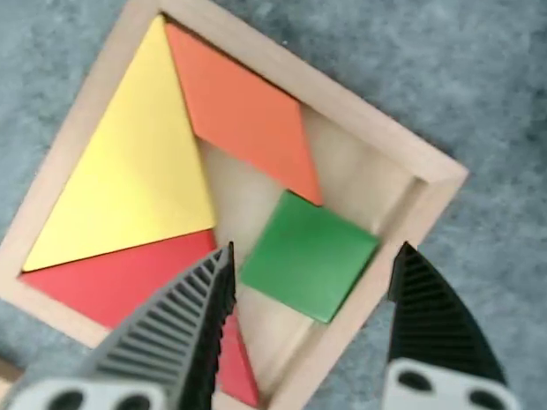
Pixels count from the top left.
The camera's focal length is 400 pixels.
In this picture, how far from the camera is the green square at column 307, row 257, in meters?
It's about 0.135m away.
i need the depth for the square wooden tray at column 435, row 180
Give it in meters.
Approximately 0.132m.
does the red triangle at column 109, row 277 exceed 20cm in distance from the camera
No.
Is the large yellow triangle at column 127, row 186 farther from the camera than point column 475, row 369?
Yes.
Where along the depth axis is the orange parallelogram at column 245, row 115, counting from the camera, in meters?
It's roughly 0.128m from the lens.
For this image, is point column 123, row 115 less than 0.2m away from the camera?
Yes.
